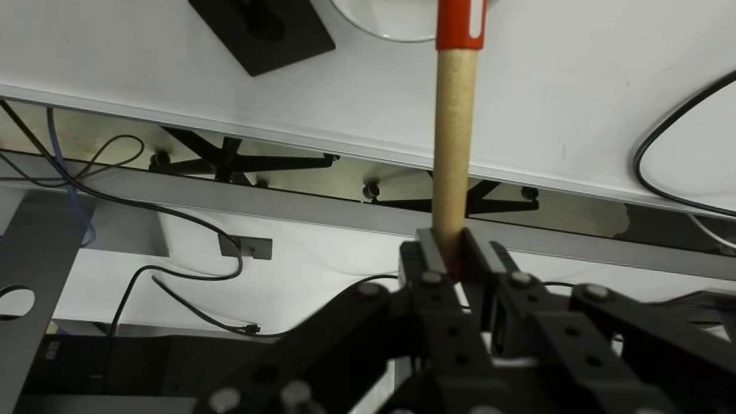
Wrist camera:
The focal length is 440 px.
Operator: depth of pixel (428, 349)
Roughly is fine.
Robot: About 9 cm.
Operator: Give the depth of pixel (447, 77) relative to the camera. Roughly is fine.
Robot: 14 cm, roughly.
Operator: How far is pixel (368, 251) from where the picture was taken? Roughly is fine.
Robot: I'd estimate 66 cm.
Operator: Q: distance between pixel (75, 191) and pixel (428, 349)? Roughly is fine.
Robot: That's roughly 56 cm.
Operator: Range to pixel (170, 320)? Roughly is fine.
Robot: Roughly 99 cm.
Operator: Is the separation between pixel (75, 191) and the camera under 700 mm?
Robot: yes
